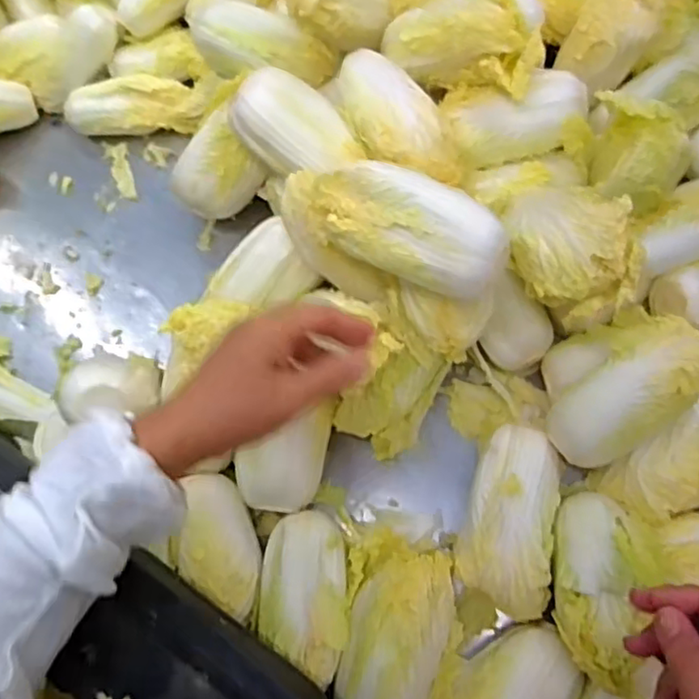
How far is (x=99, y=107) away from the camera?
26.83 inches

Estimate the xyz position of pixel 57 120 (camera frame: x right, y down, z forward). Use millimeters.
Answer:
(-298, -237, 727)

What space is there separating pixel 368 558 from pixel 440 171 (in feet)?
1.038

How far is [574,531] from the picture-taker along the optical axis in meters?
0.443

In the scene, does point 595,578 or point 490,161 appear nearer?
point 595,578

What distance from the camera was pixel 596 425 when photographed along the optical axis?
45.9 centimetres

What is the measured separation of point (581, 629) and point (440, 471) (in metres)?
0.184

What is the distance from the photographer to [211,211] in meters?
0.622

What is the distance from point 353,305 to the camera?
0.470 meters

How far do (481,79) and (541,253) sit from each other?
181 millimetres

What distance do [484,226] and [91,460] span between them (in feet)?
0.898

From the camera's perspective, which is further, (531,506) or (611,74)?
(611,74)

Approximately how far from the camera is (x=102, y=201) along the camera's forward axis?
68.1 centimetres

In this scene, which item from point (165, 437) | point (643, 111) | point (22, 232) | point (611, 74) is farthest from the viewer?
point (22, 232)

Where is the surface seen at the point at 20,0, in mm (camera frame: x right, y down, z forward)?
(-336, -363, 740)

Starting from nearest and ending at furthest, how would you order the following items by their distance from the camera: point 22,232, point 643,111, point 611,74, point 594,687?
point 594,687 < point 643,111 < point 611,74 < point 22,232

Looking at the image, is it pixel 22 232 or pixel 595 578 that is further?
pixel 22 232

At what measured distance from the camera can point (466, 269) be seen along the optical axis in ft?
1.420

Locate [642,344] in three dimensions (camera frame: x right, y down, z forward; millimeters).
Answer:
(218, -2, 444)

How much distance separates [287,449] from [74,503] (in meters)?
0.207

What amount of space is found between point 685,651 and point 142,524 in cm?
28.5

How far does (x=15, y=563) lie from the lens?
0.310m

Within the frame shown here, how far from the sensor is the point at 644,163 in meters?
0.471
